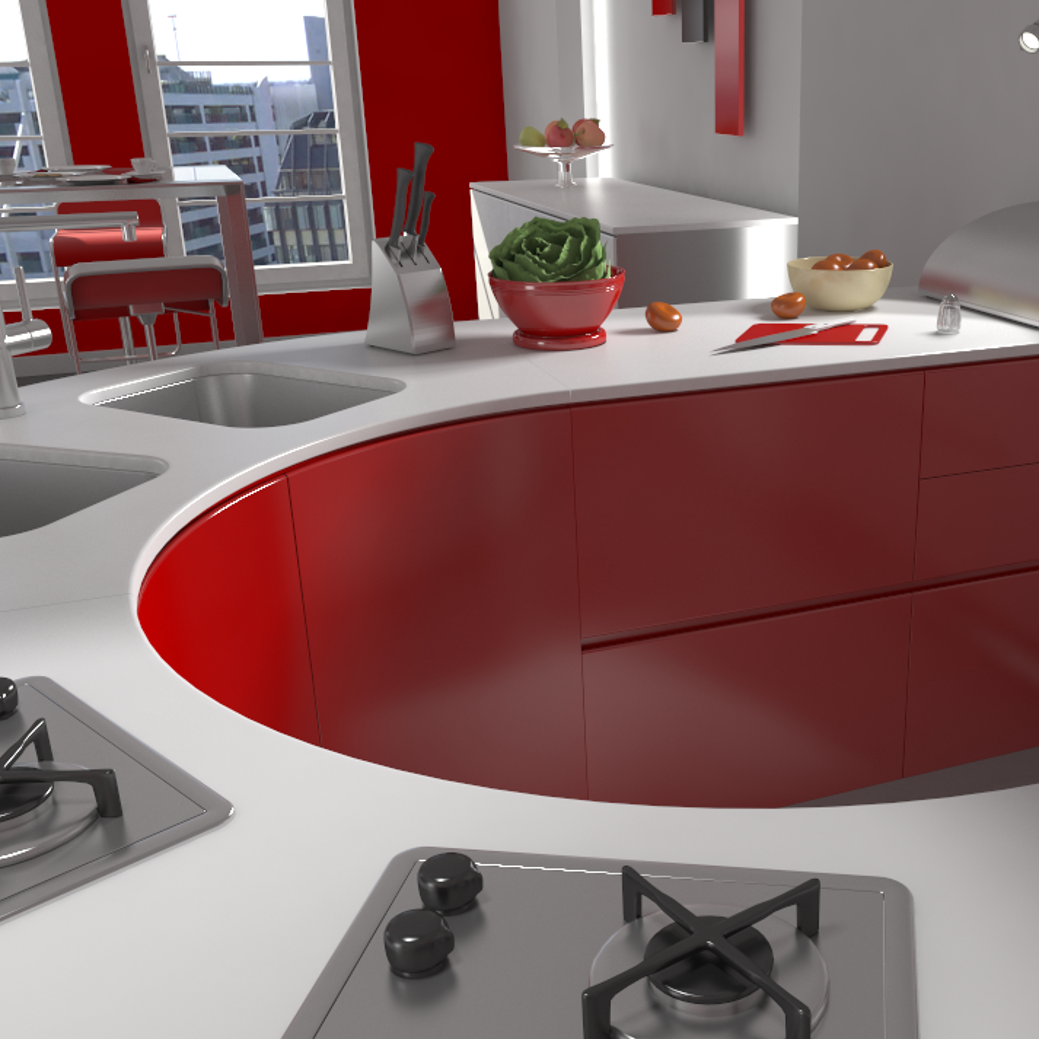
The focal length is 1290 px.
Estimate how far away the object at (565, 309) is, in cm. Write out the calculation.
Edges: (488, 283), (625, 278)
Real size ≈ 23.0 cm
Apparent size = √((625 − 488)² + (283 − 278)²) = 137 px
Depth = focal length × real size ÷ apparent size = 1290 × 23.0 ÷ 137 = 216.6 cm
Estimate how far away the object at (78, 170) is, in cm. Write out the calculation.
Edges: (46, 173), (109, 166)
Real size ≈ 21.6 cm
Apparent size = √((109 − 46)² + (173 − 166)²) = 63 px
Depth = focal length × real size ÷ apparent size = 1290 × 21.6 ÷ 63 = 442.3 cm
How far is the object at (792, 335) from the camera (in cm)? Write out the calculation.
Edges: (711, 352), (856, 321)
Real size ≈ 25.3 cm
Apparent size = √((856 − 711)² + (352 − 321)²) = 148 px
Depth = focal length × real size ÷ apparent size = 1290 × 25.3 ÷ 148 = 220.5 cm
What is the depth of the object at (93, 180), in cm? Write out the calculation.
Edges: (57, 179), (128, 179)
Real size ≈ 21.5 cm
Apparent size = 128 − 57 = 71 px
Depth = focal length × real size ÷ apparent size = 1290 × 21.5 ÷ 71 = 390.6 cm
